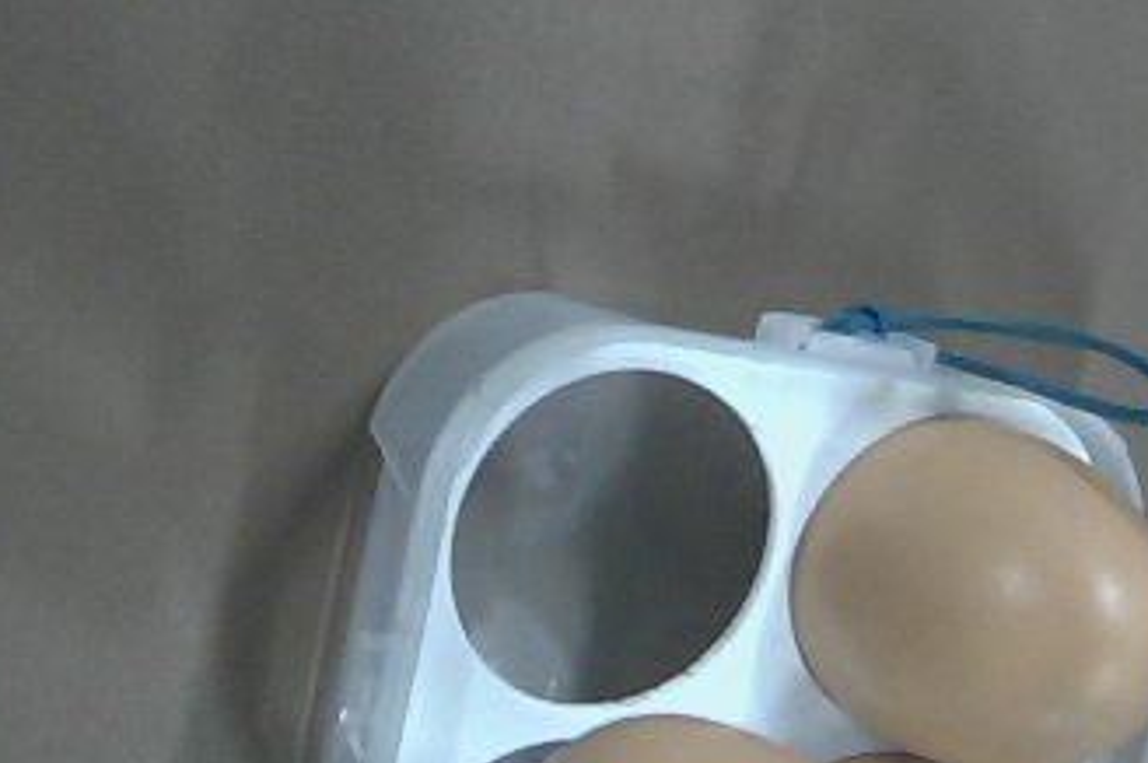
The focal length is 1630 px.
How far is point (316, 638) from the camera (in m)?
0.217
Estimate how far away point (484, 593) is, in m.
0.216
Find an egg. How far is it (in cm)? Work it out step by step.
Pixel: (981, 593)
Endpoints: (895, 744), (1084, 462)
Apparent size = sqrt((1084 - 895)^2 + (744 - 462)^2) = 339 px
Real size: about 4.3 cm
Depth = focal length * real size / apparent size = 1630 * 4.3 / 339 = 20.7 cm
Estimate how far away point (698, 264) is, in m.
0.231
